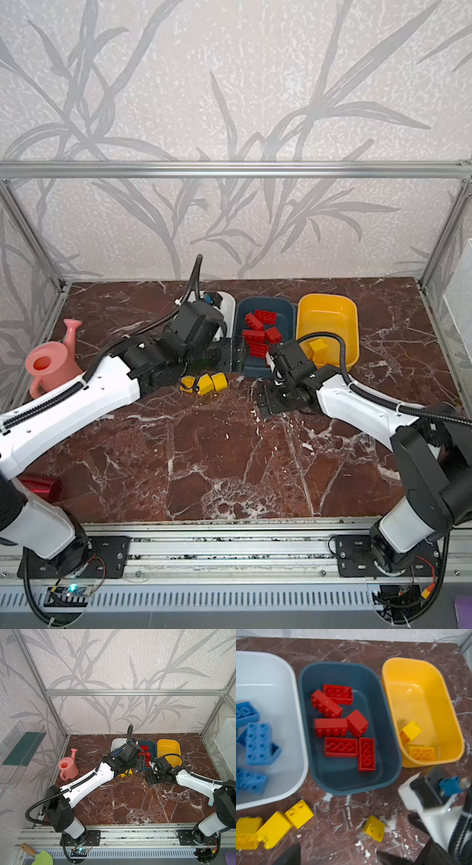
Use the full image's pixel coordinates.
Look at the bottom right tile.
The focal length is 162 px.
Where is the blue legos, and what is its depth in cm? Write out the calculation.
Location: (258, 743)
Edge pixels: (258, 765), (258, 724)
Size in pixels = 765 − 724 = 41 px
True size ≈ 6.4 cm
Distance = focal length × true size ÷ size in pixels = 162 × 6.4 ÷ 41 = 25.3 cm
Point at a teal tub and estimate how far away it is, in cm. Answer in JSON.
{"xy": [352, 791], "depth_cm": 25.8}
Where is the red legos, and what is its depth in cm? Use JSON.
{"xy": [341, 746], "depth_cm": 32.4}
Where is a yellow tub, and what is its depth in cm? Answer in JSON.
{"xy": [456, 722], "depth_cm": 37.3}
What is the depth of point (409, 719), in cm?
41.7
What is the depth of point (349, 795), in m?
0.320
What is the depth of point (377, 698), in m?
0.354
